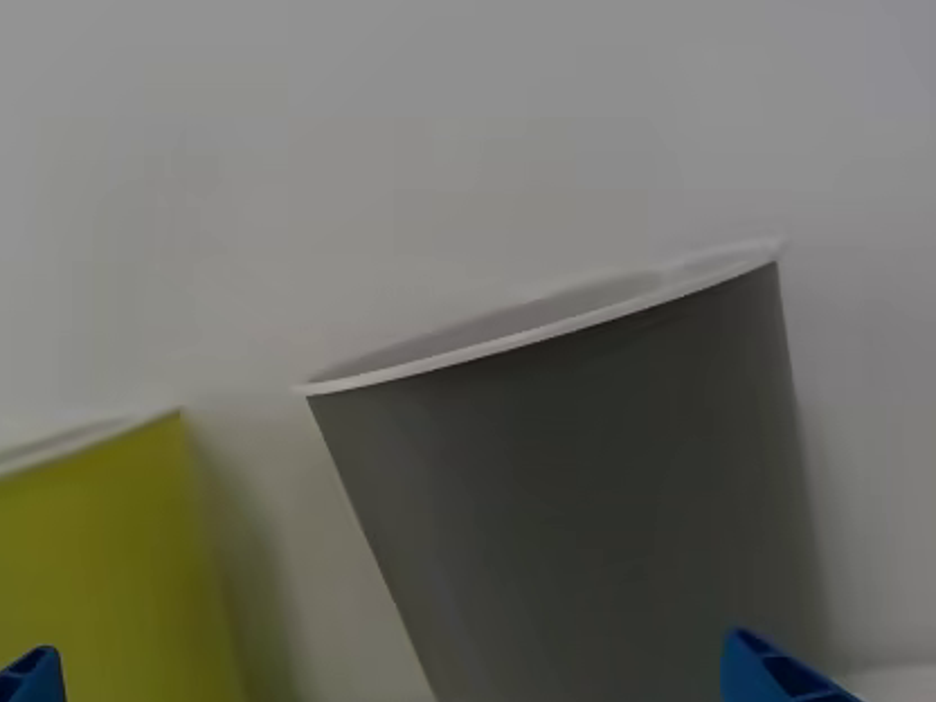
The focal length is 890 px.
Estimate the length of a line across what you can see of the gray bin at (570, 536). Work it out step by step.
True size ≈ 16.0 cm
Edges: (425, 668), (813, 545)
Size in pixels = √((813 − 425)² + (668 − 545)²) = 407 px
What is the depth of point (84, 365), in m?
0.575
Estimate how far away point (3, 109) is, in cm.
55.2
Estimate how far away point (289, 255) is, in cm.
50.6
